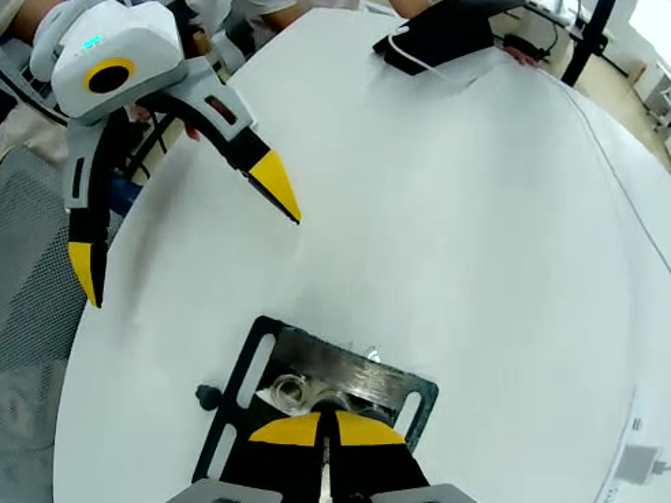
Measured from the camera, the farther of the spot at (440, 480) and the spot at (410, 168) is the spot at (410, 168).
Measured from the camera, the farther of the spot at (79, 197) and the spot at (137, 119) is the spot at (137, 119).
Measured from the camera, the farther of the spot at (130, 390) and the spot at (89, 137) is the spot at (130, 390).
The photo places the spot at (312, 357) at a depth of 148 mm.
Going straight from the spot at (137, 119) to the spot at (440, 480) covers 1656 mm.
